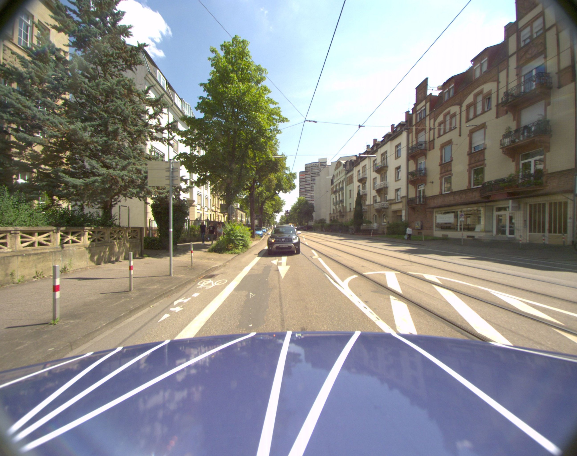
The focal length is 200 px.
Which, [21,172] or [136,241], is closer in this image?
[21,172]

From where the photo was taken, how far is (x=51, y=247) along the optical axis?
5.80m

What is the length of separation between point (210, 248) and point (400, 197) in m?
28.9

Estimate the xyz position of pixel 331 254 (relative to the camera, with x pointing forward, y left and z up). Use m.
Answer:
(11.32, -2.34, -1.33)

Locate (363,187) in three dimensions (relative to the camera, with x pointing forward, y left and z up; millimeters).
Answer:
(44167, -16073, 9348)

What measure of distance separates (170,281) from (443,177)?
94.2 feet

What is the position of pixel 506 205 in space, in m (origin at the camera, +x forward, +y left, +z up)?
(17.69, -18.90, 2.17)

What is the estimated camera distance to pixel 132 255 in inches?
358

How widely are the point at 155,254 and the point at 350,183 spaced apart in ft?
162

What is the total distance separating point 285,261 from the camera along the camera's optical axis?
31.6ft

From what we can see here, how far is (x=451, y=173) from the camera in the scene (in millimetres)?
22481

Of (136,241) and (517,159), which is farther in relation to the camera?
(517,159)

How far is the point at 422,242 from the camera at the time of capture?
18.8m

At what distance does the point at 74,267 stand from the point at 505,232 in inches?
1102

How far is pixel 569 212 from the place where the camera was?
13480 millimetres

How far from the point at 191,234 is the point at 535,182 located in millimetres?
29062

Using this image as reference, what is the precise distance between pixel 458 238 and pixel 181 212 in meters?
26.3

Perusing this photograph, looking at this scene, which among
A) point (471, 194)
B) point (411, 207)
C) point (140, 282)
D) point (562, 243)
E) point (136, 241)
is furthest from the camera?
point (411, 207)

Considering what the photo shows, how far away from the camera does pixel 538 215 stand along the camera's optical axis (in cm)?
1524

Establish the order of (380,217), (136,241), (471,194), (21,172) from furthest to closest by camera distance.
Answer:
1. (380,217)
2. (471,194)
3. (136,241)
4. (21,172)

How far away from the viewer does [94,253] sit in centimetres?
716

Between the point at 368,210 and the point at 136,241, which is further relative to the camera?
the point at 368,210

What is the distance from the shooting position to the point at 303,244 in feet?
56.7
